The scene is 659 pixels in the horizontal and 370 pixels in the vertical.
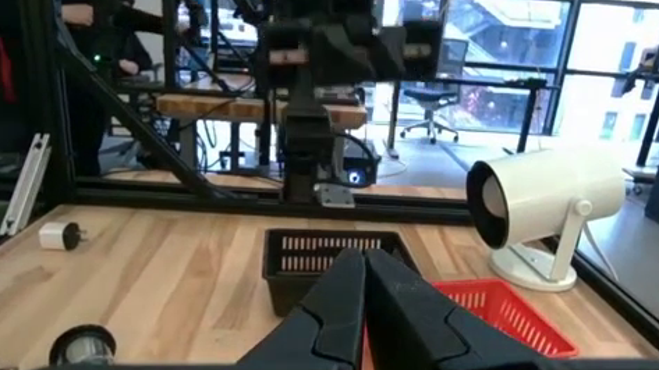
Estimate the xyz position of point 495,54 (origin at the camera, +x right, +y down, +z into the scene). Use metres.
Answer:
(1.563, -1.227, 4.302)

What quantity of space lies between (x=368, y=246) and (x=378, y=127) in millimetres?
3683

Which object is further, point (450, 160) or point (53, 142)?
point (450, 160)

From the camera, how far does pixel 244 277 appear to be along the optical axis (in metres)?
0.519

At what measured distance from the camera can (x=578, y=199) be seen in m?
0.501

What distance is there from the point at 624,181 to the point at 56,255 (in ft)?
2.201

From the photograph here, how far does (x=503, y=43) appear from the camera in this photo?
4276mm

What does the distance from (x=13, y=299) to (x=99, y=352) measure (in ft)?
0.547

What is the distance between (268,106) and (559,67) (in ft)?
12.038

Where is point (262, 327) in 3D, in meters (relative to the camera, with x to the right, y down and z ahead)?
(-0.064, 0.137, 0.434)

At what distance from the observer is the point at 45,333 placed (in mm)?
400

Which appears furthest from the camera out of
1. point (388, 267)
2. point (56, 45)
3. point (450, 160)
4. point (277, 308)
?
point (450, 160)

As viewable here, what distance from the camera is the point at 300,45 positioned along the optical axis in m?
0.442

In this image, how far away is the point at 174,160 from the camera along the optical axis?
66.0 centimetres

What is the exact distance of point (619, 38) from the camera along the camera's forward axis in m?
4.231

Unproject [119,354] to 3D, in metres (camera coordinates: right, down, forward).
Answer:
(-0.180, 0.145, 0.384)

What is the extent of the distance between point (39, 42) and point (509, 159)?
62.0 centimetres

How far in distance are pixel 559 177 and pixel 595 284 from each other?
14.8 centimetres

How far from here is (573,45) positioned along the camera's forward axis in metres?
4.275

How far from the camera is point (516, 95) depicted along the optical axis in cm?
430.7

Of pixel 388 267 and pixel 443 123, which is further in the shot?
pixel 443 123

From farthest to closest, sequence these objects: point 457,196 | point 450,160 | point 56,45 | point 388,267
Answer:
point 450,160 → point 457,196 → point 56,45 → point 388,267

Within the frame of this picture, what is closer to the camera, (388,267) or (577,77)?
(388,267)
